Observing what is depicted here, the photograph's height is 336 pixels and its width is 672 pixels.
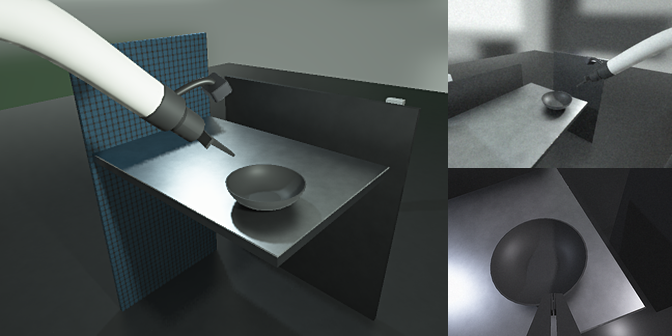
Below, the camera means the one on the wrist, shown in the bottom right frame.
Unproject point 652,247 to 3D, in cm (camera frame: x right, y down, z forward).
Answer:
(44.9, -2.2, 76.1)

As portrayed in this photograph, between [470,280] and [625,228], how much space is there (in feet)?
2.824

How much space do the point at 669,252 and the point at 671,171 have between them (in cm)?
32.0

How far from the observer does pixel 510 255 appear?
13.72 inches

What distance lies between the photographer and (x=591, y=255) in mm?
349

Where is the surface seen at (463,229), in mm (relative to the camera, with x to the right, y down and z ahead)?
(-285, -66, 438)

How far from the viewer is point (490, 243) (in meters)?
0.400

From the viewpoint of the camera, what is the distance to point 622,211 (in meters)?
0.890

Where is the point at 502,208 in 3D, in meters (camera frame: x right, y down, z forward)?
(-0.179, -0.136, 0.467)

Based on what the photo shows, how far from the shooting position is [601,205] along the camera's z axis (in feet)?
4.687

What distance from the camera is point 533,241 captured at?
1.218 ft

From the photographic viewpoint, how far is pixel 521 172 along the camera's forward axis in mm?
664

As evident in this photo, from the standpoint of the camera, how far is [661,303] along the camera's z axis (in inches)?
33.53

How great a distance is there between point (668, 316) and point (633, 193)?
734 millimetres

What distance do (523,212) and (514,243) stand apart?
0.432 feet

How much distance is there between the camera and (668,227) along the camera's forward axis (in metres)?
0.624

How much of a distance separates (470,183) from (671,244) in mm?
876

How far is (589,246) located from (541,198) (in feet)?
0.743
